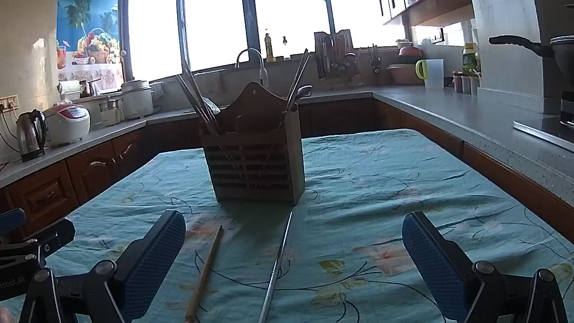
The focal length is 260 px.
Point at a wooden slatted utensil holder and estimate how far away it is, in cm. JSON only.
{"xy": [254, 161], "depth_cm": 38.3}
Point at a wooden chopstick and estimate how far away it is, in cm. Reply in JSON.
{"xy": [198, 291], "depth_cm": 20.9}
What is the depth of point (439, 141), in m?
0.601
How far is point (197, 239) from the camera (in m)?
0.311
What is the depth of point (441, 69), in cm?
118.2
